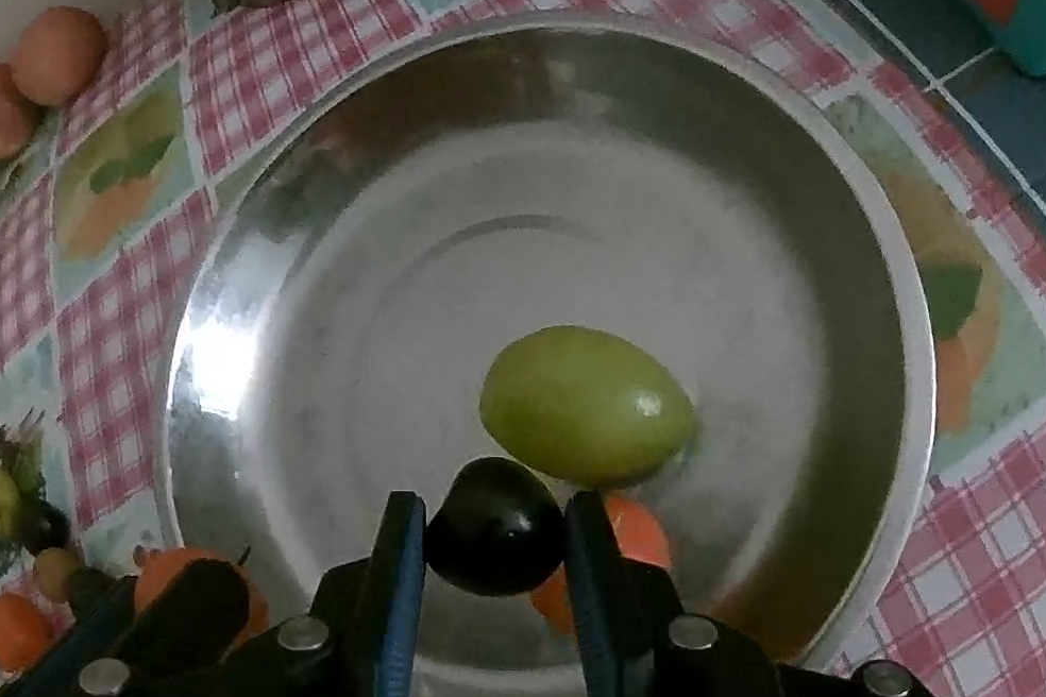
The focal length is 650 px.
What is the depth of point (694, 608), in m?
0.154
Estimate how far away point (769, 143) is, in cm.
16.2
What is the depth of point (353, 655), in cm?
7.6
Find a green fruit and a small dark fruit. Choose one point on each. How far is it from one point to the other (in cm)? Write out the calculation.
Green fruit: at (587, 407), depth ≈ 15.0 cm
Small dark fruit: at (499, 542), depth ≈ 11.2 cm
Offset in the image plane ≈ 2.9 cm
Depth offset = 15.0 - 11.2 = 3.8 cm
Distance = √(offset in the image plane² + depth offset²) = √(2.9² + 3.8²) = 4.8 cm
